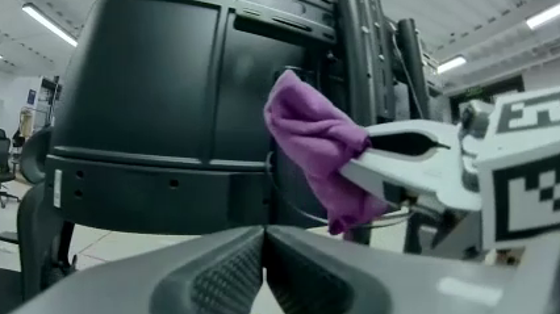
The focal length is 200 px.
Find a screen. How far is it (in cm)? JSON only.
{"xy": [176, 96], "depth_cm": 32.8}
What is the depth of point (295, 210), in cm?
32.9
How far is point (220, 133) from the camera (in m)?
0.341
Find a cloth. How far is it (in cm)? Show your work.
Position in the image: (320, 146)
Edges: (296, 166), (361, 126)
Apparent size = sqrt((361 - 296)^2 + (166 - 126)^2) = 76 px
Actual size: about 6.8 cm
Distance = focal length * actual size / apparent size = 200 * 6.8 / 76 = 17.9 cm
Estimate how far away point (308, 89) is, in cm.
17.2
